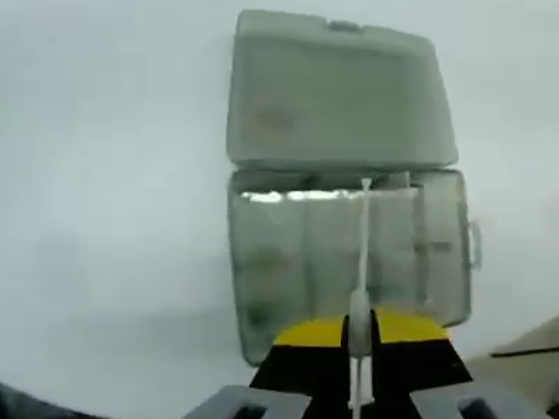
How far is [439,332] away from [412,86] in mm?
204

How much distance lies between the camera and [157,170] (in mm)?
206

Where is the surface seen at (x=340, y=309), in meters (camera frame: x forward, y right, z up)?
(0.219, 0.043, -0.077)

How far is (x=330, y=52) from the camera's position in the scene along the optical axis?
20.7 cm

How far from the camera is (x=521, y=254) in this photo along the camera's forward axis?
0.248 m

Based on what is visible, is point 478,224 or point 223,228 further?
point 478,224

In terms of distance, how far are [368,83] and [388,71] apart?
0.89 inches

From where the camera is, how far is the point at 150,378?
0.645 feet

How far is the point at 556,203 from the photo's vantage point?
26.1 centimetres

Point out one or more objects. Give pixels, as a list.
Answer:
- thin clear divider [362, 255]
- white table [70, 134]

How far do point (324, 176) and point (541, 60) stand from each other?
0.394 meters

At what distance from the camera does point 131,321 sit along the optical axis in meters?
0.198

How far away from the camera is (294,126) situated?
0.643 ft

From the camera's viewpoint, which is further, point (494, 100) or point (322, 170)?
point (494, 100)

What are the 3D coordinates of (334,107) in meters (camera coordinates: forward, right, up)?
(0.204, 0.037, 0.072)

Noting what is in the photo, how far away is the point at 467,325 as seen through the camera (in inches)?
9.23

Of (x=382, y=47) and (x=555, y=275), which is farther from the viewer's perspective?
(x=555, y=275)
